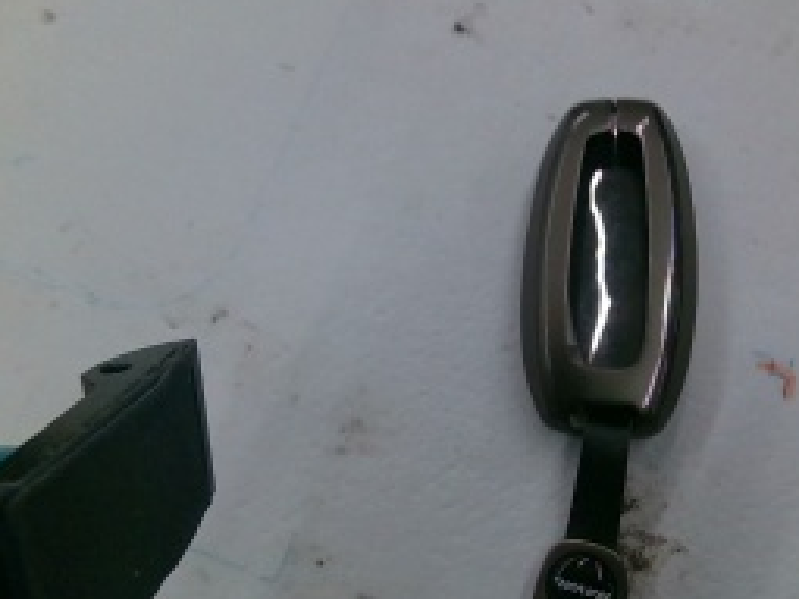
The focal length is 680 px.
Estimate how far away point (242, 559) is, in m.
0.176
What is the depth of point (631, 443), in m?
0.166
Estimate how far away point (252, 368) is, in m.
0.191
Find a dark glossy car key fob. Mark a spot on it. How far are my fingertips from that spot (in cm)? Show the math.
Where the fingertips would meet: at (515, 377), depth ≈ 11.4 cm
Dark glossy car key fob: at (612, 236), depth ≈ 16.4 cm
Ahead = object depth - fingertip depth = 16.4 - 11.4 = 5.0 cm
Right of the fingertips ≈ 2.8 cm
Down from the fingertips ≈ -3.1 cm
Straight-line distance = √(ahead² + right² + down²) = √(5.0² + 2.8² + (-3.1)²) = 6.5 cm
